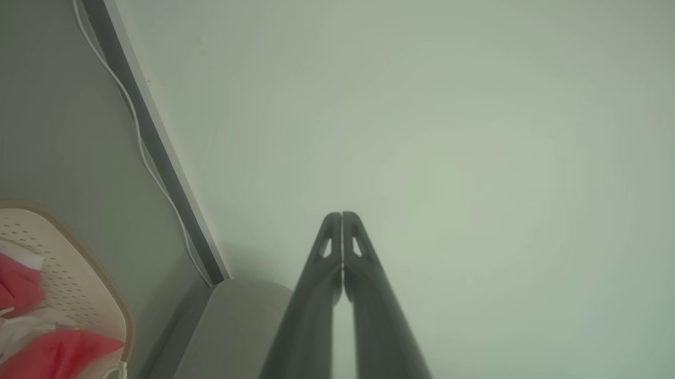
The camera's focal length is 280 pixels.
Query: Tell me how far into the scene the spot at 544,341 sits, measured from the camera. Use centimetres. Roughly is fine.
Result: Around 93 centimetres.
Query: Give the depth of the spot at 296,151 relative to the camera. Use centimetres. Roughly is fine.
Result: I'd estimate 67 centimetres.
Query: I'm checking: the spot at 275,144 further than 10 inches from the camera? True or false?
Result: true
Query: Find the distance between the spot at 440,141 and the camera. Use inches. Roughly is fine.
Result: The spot at 440,141 sits about 25 inches away.
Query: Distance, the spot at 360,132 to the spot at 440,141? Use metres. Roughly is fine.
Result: Best guess: 0.18 metres.
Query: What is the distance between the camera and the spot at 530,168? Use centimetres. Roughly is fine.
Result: Roughly 63 centimetres from the viewpoint.
